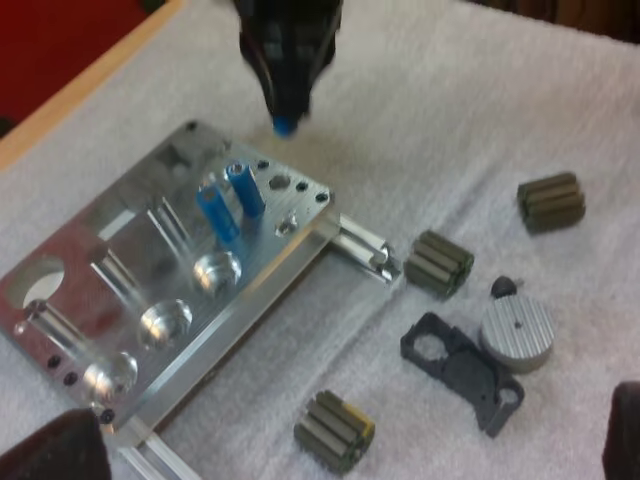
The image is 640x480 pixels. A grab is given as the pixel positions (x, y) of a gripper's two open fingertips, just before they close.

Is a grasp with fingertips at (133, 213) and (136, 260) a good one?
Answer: No

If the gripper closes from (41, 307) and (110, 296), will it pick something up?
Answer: No

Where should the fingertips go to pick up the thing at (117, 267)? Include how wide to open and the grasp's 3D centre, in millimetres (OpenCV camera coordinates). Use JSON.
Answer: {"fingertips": [[95, 295], [139, 259]], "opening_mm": 39, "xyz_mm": [-158, 19, 450]}

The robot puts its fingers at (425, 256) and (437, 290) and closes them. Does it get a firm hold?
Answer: No

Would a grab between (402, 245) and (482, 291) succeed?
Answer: Yes

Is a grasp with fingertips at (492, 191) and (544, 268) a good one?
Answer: No

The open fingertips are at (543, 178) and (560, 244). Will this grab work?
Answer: Yes

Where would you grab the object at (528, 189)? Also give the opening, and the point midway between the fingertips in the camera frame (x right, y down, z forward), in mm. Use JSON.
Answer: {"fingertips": [[509, 216], [589, 202]], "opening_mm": 62, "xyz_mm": [171, -33, 482]}

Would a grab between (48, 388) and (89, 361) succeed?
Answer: No

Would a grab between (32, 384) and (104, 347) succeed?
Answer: No

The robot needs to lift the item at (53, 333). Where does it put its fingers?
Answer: [[39, 350], [79, 308]]

